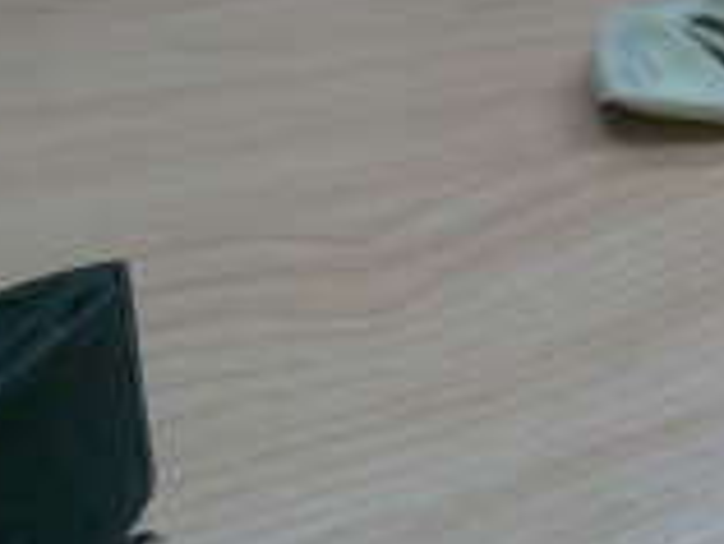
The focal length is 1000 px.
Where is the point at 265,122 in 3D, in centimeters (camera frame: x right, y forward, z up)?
(-2.4, 27.0, 3.9)

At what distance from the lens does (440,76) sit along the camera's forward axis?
28.4cm

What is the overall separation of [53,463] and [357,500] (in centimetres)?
9.4

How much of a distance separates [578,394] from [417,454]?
0.105 ft

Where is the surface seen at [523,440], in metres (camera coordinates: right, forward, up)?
(0.028, 0.172, -0.029)

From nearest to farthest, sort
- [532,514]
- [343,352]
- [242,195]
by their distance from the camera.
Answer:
[532,514]
[343,352]
[242,195]

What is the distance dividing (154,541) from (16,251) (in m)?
0.092

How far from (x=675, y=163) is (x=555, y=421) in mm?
94

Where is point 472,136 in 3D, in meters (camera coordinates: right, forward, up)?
(0.029, 0.257, 0.035)

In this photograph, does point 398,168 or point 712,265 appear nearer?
point 712,265

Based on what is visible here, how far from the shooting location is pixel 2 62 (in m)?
0.309

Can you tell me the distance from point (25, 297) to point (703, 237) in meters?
0.165

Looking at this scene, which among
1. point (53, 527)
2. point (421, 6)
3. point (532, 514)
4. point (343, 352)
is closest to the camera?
point (53, 527)

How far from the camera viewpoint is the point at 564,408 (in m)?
0.177

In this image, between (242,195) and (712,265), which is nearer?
(712,265)

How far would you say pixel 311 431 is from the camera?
7.08 inches

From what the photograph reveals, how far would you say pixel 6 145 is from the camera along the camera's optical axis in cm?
26.9

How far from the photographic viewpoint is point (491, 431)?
0.175 metres

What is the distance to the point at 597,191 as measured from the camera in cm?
23.2

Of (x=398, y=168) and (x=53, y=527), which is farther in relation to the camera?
(x=398, y=168)

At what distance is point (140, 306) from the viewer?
8.35 inches

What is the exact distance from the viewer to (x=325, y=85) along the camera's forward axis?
0.284 metres
